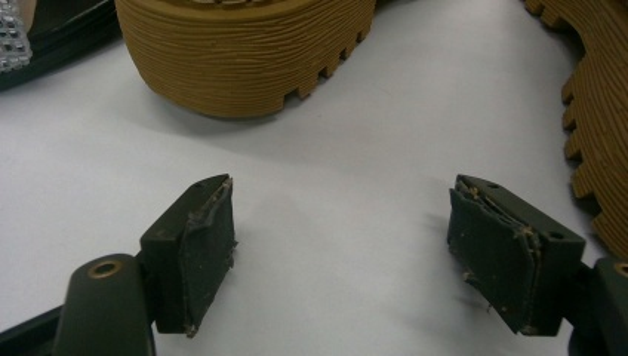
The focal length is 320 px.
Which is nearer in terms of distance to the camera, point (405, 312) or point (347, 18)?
point (405, 312)

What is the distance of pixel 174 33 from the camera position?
0.10 metres

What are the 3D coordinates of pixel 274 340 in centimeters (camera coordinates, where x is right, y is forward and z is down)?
(-1.1, 9.0, 4.5)

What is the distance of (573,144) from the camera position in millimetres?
122

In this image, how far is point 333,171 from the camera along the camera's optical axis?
122 millimetres

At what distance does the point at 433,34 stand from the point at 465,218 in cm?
12.8

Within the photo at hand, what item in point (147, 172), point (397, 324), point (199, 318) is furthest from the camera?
point (147, 172)

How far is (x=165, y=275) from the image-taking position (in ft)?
0.20

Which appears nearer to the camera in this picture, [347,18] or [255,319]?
[255,319]

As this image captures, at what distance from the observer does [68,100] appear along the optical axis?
0.14m

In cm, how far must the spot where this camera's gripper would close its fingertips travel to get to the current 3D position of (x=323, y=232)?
1.4

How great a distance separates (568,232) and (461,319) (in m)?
0.04

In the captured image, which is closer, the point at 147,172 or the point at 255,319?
the point at 255,319

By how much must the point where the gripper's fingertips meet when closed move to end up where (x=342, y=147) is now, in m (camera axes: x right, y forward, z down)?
(0.003, 0.016, -0.018)

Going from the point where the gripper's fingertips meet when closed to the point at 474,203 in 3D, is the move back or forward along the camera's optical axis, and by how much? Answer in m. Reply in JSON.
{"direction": "back", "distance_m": 0.035}

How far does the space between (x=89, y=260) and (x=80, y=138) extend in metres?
0.06

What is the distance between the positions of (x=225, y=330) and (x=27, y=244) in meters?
0.07

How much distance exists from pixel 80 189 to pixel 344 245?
0.321 ft

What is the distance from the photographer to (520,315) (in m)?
0.07

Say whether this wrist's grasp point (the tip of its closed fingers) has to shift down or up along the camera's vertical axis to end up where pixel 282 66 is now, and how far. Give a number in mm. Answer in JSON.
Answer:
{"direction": "up", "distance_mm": 47}

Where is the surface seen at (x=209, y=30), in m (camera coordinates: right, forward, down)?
(-0.033, 0.101, -0.046)

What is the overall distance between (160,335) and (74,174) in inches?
3.10

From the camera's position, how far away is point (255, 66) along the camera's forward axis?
11.1 cm

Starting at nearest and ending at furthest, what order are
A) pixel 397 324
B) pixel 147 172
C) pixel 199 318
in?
pixel 199 318, pixel 397 324, pixel 147 172

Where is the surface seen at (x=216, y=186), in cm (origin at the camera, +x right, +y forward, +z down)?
(-2.5, 8.3, 0.2)

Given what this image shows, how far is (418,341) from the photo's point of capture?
0.09m

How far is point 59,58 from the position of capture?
0.15m
